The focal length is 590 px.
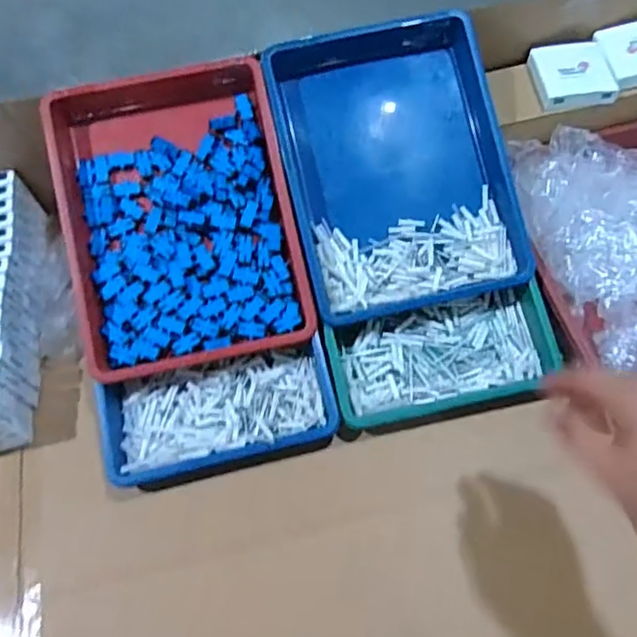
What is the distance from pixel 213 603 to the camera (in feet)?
1.870

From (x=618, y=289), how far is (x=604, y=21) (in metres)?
0.343

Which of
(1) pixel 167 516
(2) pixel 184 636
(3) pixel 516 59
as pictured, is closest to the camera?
(2) pixel 184 636

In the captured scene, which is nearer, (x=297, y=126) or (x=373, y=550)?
(x=373, y=550)

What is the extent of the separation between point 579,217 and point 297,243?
31.7 centimetres

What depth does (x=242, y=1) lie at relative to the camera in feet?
7.128

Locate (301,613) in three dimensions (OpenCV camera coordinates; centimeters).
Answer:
(-1.6, 27.9, 56.0)

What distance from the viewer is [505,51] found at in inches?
28.05

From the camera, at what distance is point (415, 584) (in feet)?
1.835

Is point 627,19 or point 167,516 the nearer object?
point 167,516

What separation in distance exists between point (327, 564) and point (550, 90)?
578 mm

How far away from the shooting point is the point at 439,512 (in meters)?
0.584

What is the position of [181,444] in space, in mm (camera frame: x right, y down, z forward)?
(-141, 130, 613)

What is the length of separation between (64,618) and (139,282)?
0.331 meters

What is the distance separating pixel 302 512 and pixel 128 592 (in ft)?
0.600

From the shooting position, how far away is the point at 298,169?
0.653 meters

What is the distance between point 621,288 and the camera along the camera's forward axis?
0.631 m

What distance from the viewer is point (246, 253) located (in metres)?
0.637

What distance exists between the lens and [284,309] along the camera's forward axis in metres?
0.629

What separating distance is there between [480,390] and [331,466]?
176 mm

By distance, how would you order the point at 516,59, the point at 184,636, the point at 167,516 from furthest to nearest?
1. the point at 516,59
2. the point at 167,516
3. the point at 184,636

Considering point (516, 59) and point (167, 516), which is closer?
point (167, 516)

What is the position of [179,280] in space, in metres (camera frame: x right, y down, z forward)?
(-0.147, -0.040, 0.633)
